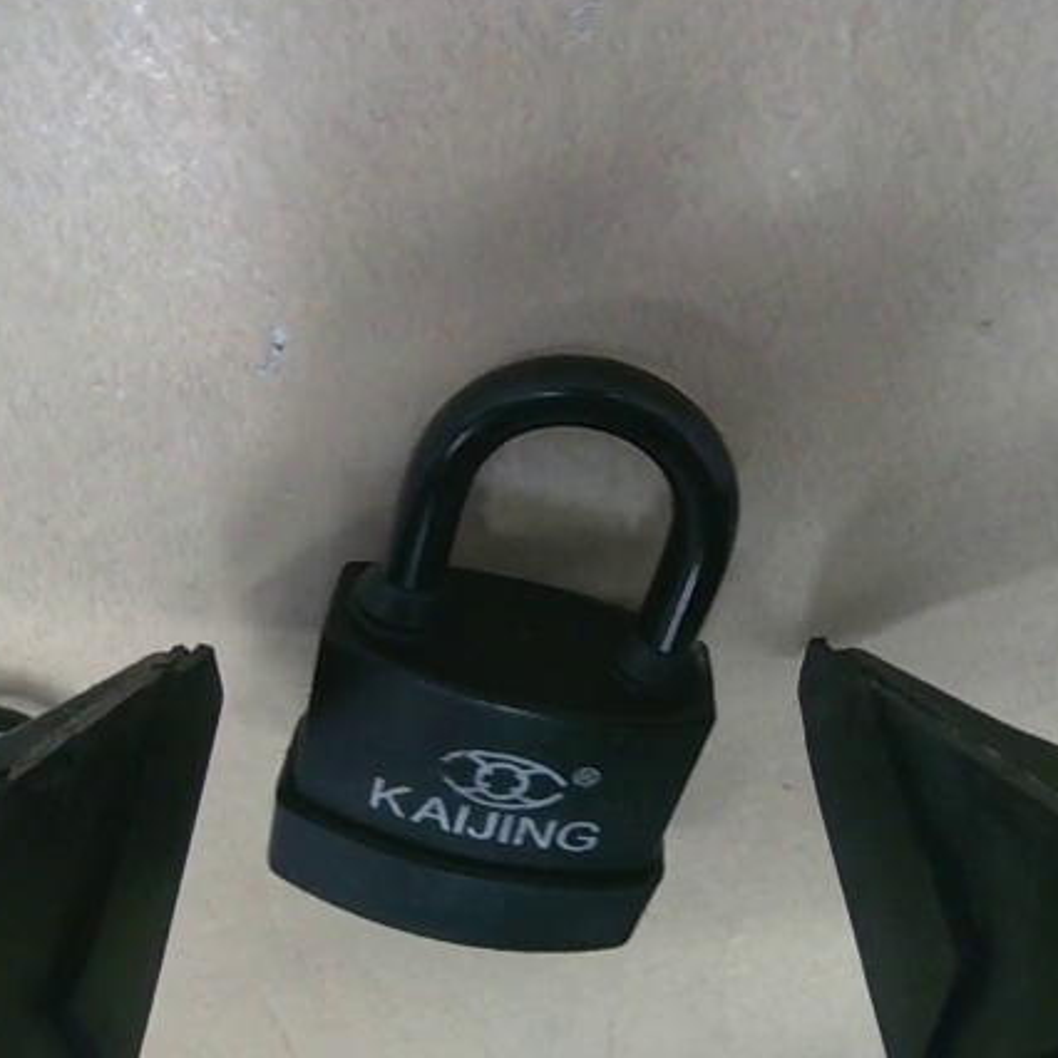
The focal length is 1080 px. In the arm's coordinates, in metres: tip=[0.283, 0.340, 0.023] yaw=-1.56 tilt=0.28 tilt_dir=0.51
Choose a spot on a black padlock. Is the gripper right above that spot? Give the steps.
Black padlock: pixel (500, 736)
Where the gripper would land: (509, 667)
Error right in the image ≈ 0.001 m
Error up in the image ≈ 0.002 m
Image right, in the arm's axes = (cos(yaw), sin(yaw)) = (cos(-1.56), sin(-1.56)) = (0.011, -1.000)
Image up, in the arm's axes = (-sin(yaw), cos(yaw)) = (1.000, 0.011)
Move = error right × image right + error up × image up = 0.001 × (0.011, -1.000) + 0.002 × (1.000, 0.011) = (0.002, -0.001) m
New position = tip + move = (0.283, 0.340) + (0.002, -0.001) = (0.285, 0.339) m
Distance to move = √(0.002² + (-0.001)²) = 0.002 m
Lined up (within 0.02 m)? 0.002 < 0.02, so yes
